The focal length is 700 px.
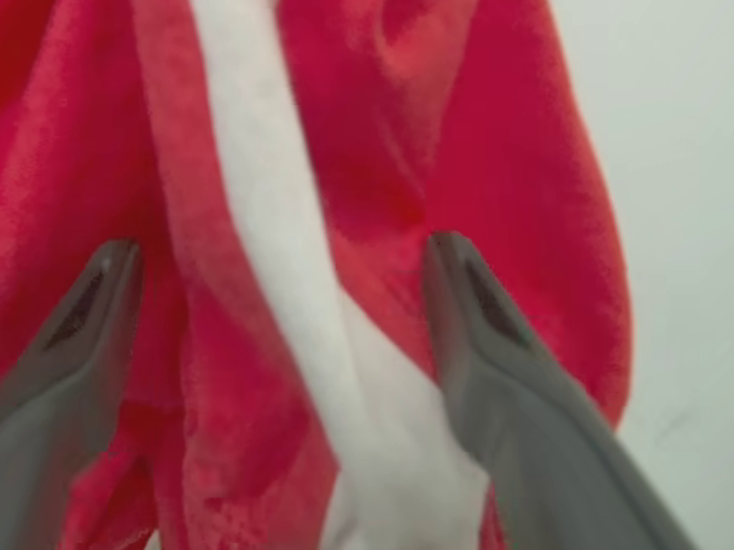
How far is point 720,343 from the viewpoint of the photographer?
55.7 cm

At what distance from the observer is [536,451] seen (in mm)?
76

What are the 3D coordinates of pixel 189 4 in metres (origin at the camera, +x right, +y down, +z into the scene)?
(-0.021, -0.033, 0.081)

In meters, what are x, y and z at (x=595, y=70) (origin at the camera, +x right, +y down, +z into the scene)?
(0.157, -0.144, 0.516)

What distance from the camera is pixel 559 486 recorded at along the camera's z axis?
72mm

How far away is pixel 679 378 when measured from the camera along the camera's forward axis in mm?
584

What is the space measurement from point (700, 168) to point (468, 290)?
0.470 m

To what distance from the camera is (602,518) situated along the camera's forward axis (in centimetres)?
6.9

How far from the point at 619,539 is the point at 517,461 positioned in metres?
0.014

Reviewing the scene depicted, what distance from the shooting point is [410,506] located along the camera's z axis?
10.5 centimetres

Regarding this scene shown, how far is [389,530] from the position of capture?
0.349 ft

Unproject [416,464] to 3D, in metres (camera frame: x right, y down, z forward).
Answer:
(0.007, 0.026, 0.103)

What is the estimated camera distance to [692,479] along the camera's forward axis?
2.017 ft

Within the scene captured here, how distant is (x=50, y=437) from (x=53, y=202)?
0.133 ft

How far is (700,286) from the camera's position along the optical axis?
54.5cm

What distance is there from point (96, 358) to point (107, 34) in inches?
1.83
